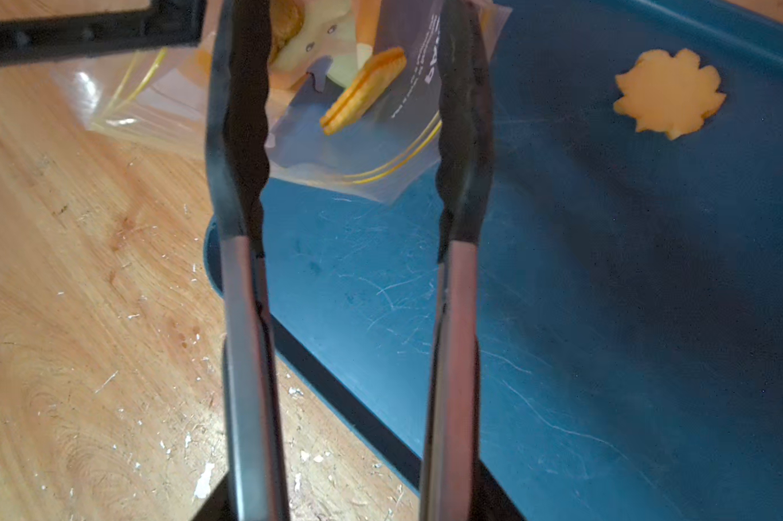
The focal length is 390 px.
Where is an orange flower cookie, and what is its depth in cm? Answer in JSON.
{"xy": [669, 91], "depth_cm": 19.0}
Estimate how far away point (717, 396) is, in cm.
17.2
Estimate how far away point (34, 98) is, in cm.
32.1
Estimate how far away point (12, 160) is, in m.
0.315
